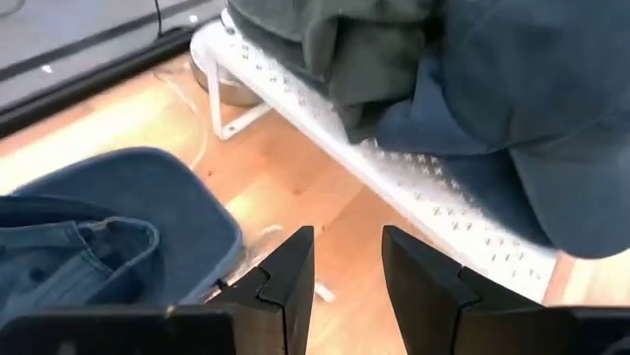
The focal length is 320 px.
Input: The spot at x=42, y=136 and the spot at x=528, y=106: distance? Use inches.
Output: 17.0 inches
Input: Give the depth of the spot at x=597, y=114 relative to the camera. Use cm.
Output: 16.0 centimetres
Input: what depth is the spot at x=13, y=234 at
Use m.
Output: 0.240 metres
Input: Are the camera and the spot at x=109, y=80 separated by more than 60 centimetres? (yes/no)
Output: No
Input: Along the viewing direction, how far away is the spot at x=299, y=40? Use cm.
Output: 23.0 centimetres
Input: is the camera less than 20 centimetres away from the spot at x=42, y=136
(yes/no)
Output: No
